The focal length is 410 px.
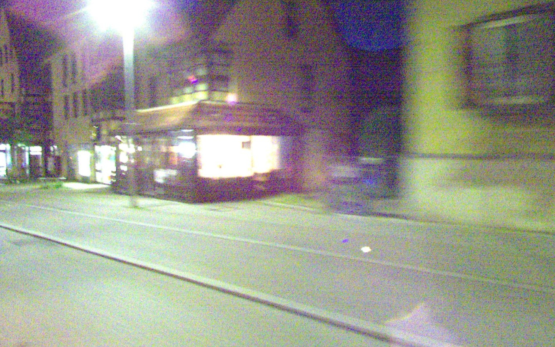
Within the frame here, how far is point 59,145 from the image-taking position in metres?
29.8

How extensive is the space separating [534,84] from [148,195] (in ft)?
42.4

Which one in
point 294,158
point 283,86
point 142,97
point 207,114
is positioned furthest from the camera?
point 142,97

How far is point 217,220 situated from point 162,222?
1.39 meters

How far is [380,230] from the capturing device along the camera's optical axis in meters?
7.94

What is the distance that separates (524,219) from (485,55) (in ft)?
9.23

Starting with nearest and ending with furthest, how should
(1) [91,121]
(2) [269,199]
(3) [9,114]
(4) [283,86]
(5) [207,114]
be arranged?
(5) [207,114] < (2) [269,199] < (4) [283,86] < (1) [91,121] < (3) [9,114]

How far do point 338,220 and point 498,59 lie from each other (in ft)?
14.3

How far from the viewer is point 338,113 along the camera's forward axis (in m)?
21.7

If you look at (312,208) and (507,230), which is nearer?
(507,230)

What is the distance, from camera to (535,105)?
6.98m

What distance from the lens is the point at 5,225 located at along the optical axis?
1074cm

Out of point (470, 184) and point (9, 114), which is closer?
point (470, 184)

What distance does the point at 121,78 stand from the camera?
22807 millimetres

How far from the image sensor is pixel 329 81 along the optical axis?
69.3 feet

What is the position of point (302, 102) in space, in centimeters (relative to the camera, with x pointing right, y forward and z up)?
(121, 2012, 337)

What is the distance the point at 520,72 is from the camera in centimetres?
730

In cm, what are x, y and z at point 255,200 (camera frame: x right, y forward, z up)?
(-80, 1514, -94)

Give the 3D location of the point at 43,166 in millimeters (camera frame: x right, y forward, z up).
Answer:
(-18955, 33004, 530)

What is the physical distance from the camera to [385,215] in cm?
968

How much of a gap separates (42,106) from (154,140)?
23217mm

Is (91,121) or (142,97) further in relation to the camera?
(91,121)

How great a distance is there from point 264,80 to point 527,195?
12661 mm
